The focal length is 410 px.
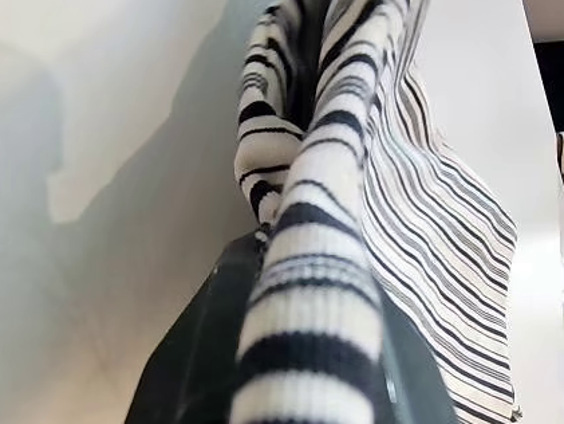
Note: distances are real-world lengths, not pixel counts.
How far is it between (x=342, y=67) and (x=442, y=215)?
158mm

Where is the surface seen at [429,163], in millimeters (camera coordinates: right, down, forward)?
(81, -27, 220)

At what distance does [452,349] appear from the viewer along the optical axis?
7.62 inches

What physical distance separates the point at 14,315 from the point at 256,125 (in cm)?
6.7

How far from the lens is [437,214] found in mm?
210

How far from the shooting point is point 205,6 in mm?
131

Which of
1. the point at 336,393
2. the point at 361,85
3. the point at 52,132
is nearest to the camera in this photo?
the point at 336,393

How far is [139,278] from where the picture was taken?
10.4 centimetres

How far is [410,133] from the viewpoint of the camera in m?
0.22

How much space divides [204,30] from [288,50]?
3.5cm

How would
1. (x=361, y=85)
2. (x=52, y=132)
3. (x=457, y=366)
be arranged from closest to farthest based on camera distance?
(x=361, y=85) → (x=52, y=132) → (x=457, y=366)

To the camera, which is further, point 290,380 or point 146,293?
point 146,293

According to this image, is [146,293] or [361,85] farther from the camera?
[146,293]

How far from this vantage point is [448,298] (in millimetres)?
198

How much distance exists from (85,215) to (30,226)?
11 millimetres

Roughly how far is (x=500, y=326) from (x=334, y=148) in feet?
0.69

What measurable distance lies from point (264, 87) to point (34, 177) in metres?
0.06

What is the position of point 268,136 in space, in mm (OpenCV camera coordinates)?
(-3, -18, 98)

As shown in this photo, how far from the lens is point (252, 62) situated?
10.7 cm

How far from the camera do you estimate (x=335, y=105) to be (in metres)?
0.07

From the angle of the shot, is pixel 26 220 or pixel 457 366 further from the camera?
pixel 457 366

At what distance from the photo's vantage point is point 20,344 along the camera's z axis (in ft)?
0.29

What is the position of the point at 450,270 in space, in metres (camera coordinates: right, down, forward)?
(0.087, 0.030, 0.205)
